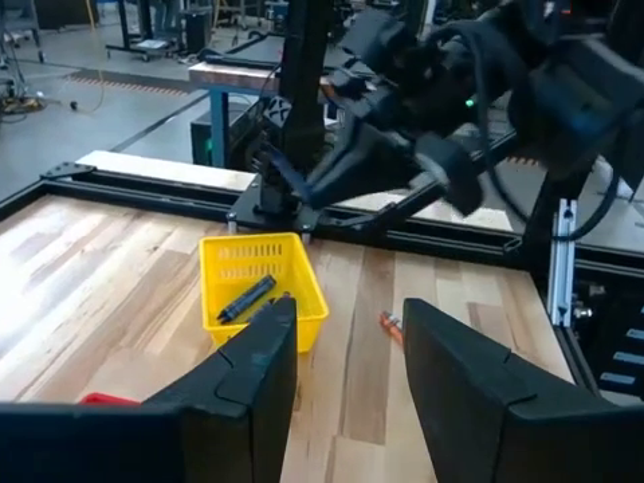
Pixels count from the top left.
Input: How far am I from the yellow basket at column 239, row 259, measured at the fingertips?
A. 67.0 cm
B. 41.7 cm
Output: B
